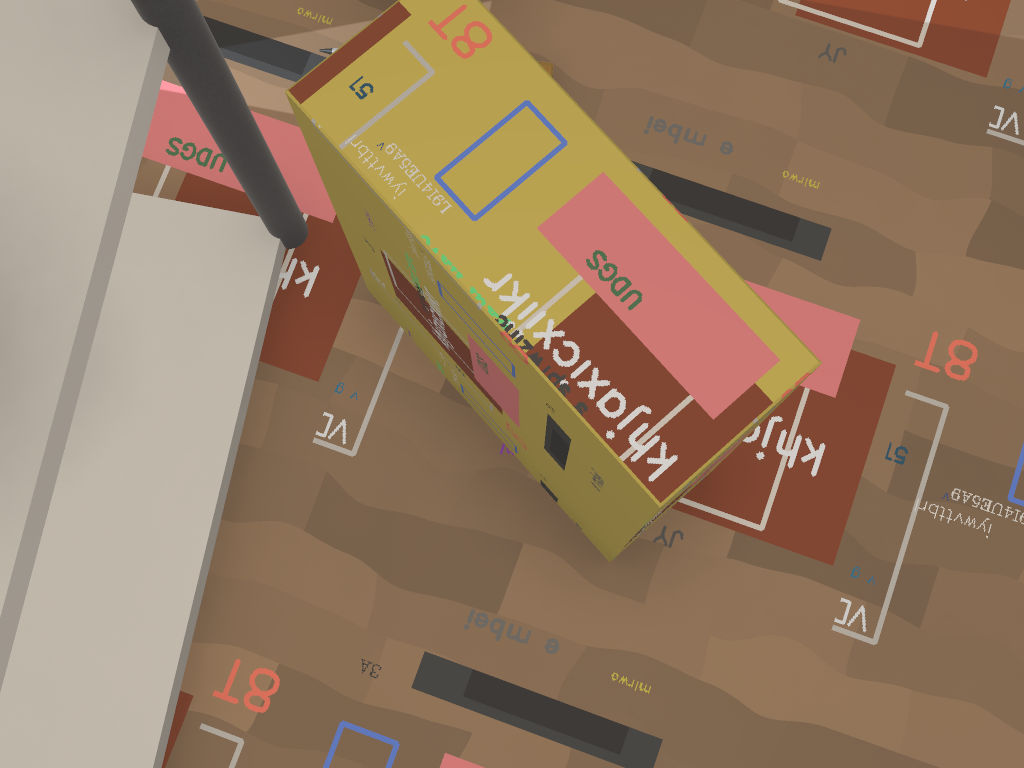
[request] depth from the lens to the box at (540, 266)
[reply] 0.375 m.
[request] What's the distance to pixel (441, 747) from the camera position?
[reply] 0.559 m.
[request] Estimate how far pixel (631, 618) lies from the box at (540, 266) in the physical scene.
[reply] 0.237 m.
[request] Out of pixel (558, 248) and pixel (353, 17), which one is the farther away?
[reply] Pixel (353, 17).
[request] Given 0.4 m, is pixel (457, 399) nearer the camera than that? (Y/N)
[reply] N.
